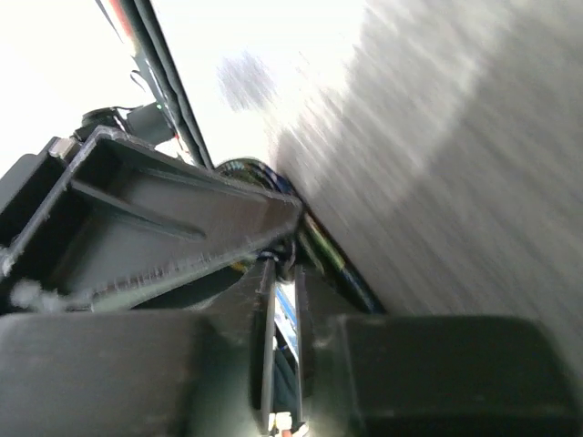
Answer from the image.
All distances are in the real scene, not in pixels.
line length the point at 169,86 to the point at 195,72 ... 11.1 centimeters
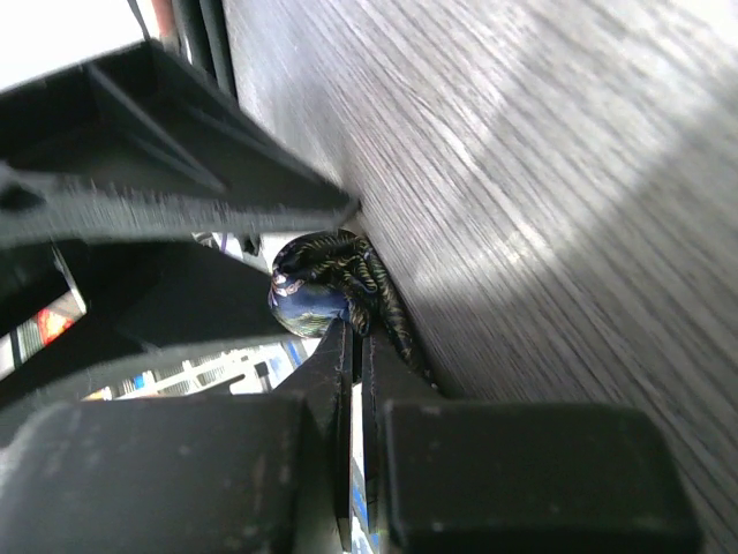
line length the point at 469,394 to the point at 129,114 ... 11.8 centimeters
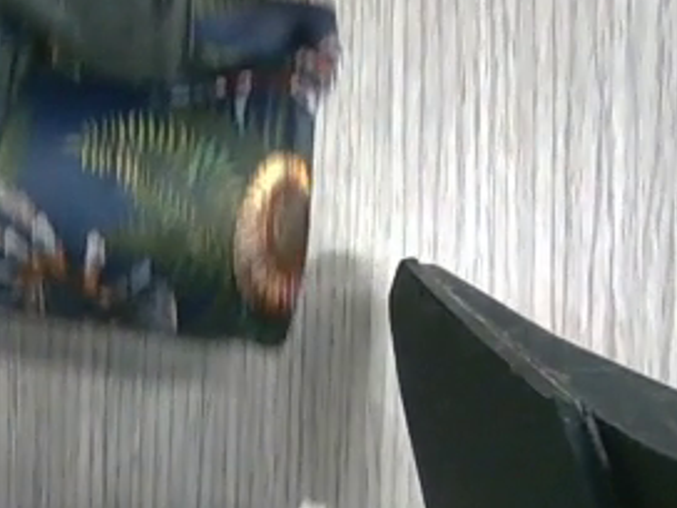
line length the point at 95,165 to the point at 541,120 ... 8.0 centimeters
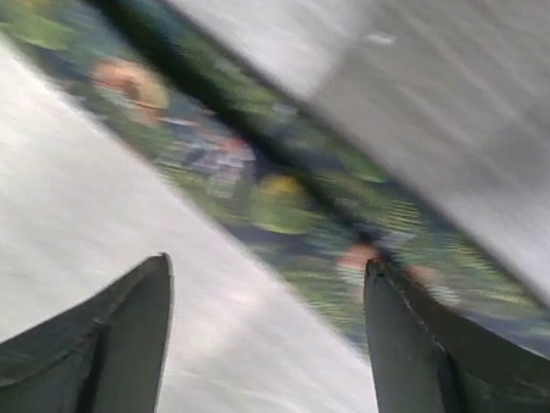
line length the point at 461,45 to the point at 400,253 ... 6.7 centimeters
